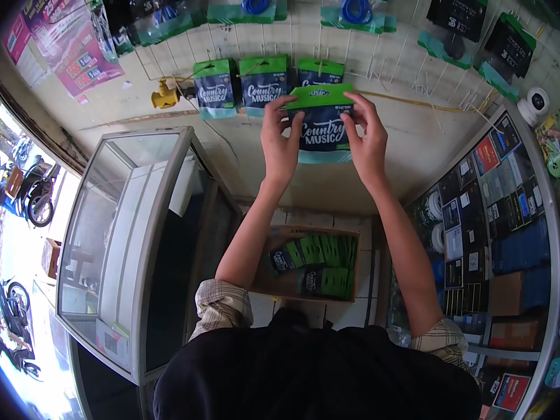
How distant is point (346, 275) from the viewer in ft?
2.20

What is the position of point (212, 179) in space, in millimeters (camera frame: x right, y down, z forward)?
(-269, -120, 816)

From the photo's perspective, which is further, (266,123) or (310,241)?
(310,241)

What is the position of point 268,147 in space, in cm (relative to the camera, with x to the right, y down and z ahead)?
(-1.7, -8.9, 29.7)

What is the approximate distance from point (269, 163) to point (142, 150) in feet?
2.98

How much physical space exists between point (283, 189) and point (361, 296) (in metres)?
1.15

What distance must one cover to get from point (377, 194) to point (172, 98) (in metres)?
0.59

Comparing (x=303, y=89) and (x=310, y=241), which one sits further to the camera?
(x=310, y=241)

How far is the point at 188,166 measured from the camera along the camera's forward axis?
685 millimetres

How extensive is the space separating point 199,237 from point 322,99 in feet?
2.08

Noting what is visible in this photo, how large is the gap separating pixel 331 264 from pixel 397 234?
0.45 m

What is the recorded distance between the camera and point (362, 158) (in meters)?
0.28

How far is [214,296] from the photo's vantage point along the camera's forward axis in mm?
293

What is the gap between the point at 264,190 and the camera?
32.9cm

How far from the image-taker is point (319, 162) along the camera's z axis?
1.242 ft

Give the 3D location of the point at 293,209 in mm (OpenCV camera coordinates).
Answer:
(83, -5, 1362)

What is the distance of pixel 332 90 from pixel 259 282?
758 mm

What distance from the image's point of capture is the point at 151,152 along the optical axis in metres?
0.86

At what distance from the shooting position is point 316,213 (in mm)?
1379

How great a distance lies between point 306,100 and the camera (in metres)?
0.28
